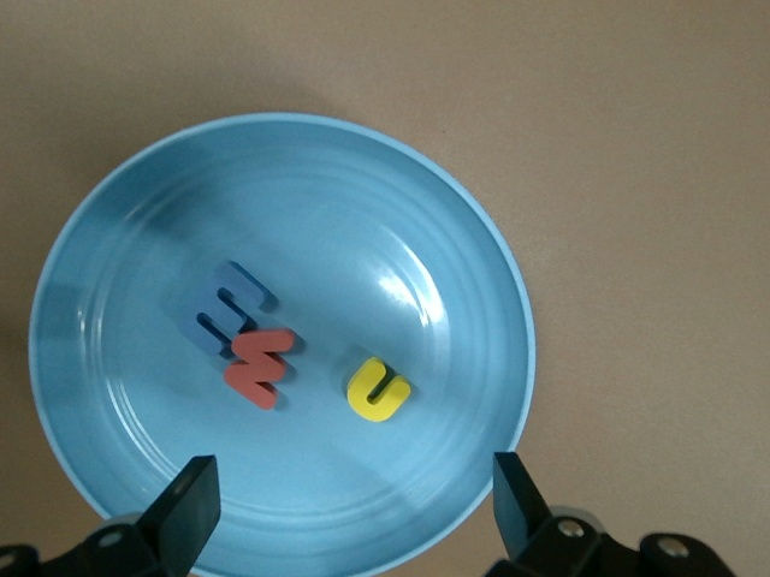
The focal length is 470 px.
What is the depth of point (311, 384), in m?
0.204
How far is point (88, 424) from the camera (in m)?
0.189
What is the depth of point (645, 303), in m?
0.214
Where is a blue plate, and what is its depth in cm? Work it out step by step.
Location: (383, 263)
Opposite edges: (30, 344), (533, 344)
Apparent size = 533 - 30 = 503 px
Actual size ≈ 19.2 cm
Distance = focal length · actual size / apparent size = 470 · 19.2 / 503 = 17.9 cm
